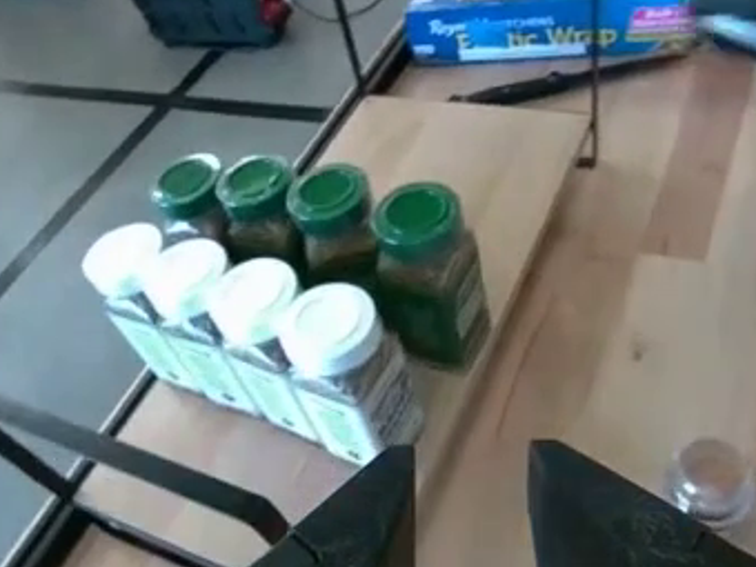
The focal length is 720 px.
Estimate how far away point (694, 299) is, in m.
0.471
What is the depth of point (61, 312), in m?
1.840
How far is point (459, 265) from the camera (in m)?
0.371
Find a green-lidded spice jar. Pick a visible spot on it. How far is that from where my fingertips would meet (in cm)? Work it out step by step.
Where the fingertips would meet: at (465, 475), depth: about 11.0 cm
Green-lidded spice jar: at (430, 265), depth: about 35.7 cm
Forward = object depth - fingertip depth = 35.7 - 11.0 = 24.7 cm
Right of the fingertips: about 0.6 cm
Down from the fingertips: about -6.1 cm
Total distance = sqrt(forward^2 + right^2 + down^2) = sqrt(24.7^2 + 0.6^2 + (-6.1)^2) = 25.4 cm
